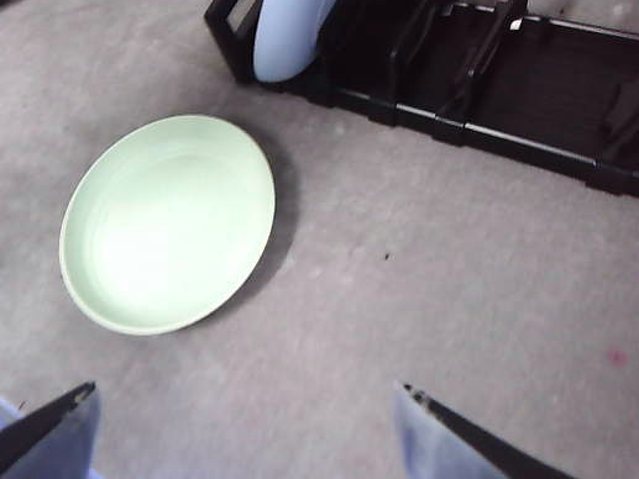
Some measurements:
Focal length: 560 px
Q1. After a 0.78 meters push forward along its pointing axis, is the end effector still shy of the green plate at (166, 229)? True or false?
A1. false

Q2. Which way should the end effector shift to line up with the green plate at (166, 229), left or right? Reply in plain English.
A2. The lateral correction needed for the green plate at (166, 229) is to the left.

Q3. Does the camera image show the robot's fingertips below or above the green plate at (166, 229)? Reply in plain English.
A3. The robot's fingertips appear below the green plate at (166, 229) in the camera image.

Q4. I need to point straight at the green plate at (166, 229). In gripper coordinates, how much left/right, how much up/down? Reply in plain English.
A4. The in-plane displacement from the gripper axis to the green plate at (166, 229) amounts to 0.079 meters to the left and 0.056 meters down.

